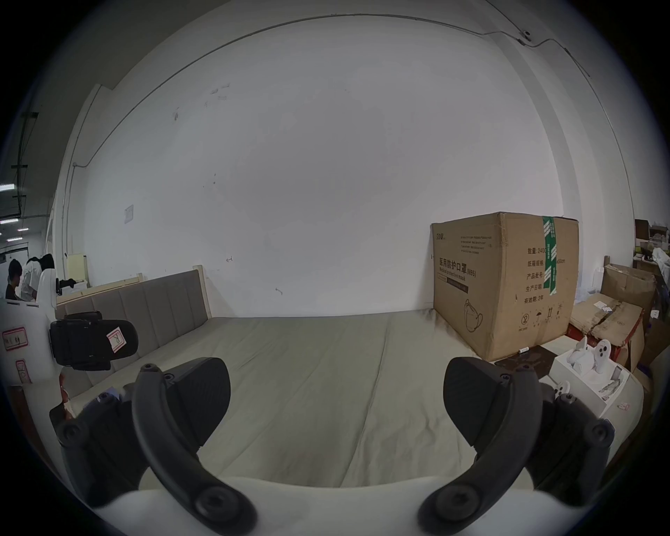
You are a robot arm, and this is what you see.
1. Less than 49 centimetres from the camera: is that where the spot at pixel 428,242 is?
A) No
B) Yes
A)
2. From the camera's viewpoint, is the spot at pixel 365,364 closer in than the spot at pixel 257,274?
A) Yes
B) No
A)
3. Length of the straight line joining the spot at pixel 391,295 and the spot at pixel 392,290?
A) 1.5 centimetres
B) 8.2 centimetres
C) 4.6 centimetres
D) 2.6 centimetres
D)
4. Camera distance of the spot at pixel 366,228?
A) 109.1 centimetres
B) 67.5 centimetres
A)
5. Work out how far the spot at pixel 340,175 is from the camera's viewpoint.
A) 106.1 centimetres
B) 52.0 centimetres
A)
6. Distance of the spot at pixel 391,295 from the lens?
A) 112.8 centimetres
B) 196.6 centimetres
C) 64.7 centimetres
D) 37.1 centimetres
A)
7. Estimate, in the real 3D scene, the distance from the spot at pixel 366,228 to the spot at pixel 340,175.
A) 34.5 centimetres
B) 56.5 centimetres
A)
